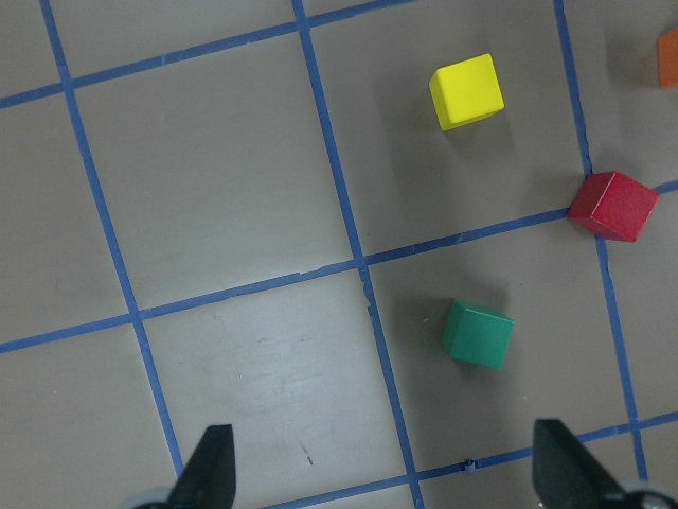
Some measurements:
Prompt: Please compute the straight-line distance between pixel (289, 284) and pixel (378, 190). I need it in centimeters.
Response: About 13.2cm apart.

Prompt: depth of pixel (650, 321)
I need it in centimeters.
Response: 50.5cm or so.

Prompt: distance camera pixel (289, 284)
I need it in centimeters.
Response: It's 50.2cm away.

